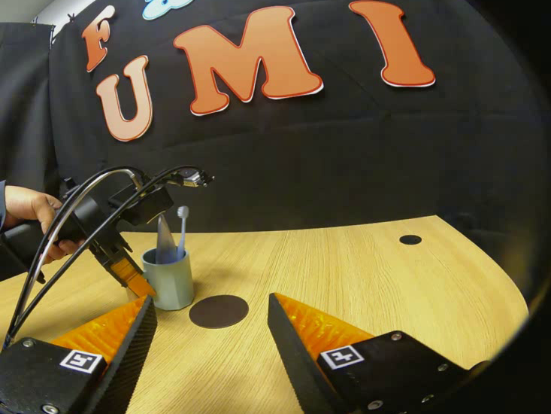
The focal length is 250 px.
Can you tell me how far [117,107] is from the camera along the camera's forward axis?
23.71 inches

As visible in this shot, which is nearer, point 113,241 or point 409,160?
point 113,241

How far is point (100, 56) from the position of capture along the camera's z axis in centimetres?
53.4

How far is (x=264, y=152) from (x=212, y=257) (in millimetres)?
308

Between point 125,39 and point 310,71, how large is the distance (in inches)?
24.72

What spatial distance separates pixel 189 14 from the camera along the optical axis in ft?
1.454

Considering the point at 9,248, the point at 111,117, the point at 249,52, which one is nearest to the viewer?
the point at 9,248

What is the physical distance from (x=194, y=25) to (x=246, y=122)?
369 mm

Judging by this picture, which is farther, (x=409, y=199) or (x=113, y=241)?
(x=409, y=199)

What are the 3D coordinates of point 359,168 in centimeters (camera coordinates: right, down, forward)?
(20.6, -9.9, 54.6)

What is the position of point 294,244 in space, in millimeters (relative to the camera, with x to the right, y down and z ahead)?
(44, 92, 526)

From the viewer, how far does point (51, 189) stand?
609 mm

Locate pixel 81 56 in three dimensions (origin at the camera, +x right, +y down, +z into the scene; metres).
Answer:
(-0.716, -0.700, 0.537)

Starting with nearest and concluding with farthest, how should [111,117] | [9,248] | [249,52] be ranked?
[9,248] < [249,52] < [111,117]

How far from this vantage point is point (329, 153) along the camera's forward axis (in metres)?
0.547

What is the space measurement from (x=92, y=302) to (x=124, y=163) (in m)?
0.557

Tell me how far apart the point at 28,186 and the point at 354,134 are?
1.076m

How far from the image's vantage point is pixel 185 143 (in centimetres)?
60.9

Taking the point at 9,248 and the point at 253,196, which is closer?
the point at 9,248

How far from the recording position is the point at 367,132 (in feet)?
1.649

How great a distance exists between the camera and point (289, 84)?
1.613 ft

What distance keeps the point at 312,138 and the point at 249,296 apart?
0.406 meters

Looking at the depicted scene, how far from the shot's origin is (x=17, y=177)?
18.95 inches
